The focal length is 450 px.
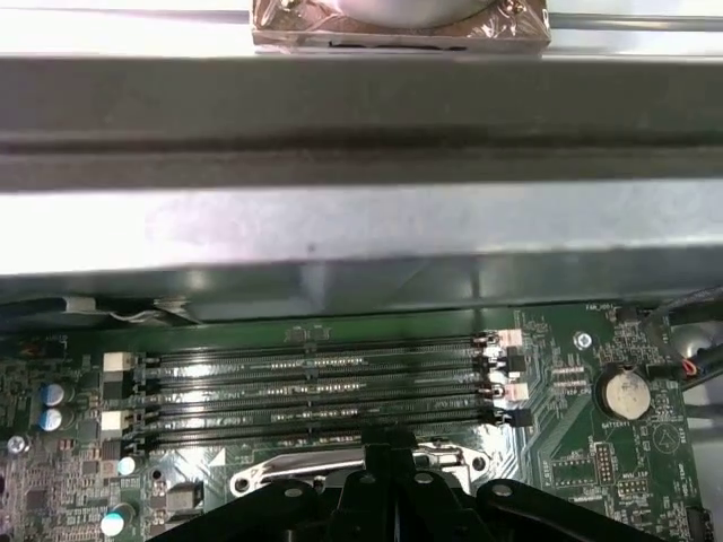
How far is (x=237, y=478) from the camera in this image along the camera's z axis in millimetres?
173

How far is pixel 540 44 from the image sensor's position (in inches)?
9.52

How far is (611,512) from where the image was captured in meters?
0.186

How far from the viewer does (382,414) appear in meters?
0.182

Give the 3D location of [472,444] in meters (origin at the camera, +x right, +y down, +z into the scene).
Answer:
(0.047, 0.069, 0.185)

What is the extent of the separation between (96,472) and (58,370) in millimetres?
42

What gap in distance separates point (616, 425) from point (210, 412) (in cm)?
17.1

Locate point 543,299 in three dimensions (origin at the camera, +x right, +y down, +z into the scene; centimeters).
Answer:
(7.8, 0.9, 19.0)

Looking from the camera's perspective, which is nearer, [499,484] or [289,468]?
[499,484]

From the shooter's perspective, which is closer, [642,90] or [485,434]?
[642,90]

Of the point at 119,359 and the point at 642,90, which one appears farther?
the point at 119,359

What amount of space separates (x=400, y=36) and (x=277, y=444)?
0.681 ft

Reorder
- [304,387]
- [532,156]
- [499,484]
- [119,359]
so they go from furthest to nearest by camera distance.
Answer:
[304,387] > [119,359] > [499,484] > [532,156]

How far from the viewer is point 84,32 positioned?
0.226 m

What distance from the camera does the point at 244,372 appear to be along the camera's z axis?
0.591 ft

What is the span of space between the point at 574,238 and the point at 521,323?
0.164 metres

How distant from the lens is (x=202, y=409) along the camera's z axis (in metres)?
0.176

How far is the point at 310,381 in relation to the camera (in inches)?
7.16

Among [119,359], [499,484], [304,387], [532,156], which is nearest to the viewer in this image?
[532,156]

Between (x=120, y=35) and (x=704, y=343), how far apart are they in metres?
0.332

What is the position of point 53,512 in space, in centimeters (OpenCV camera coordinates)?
(-11.5, 8.8, 16.6)

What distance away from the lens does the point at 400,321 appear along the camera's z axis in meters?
0.189

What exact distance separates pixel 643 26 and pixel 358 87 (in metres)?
0.306
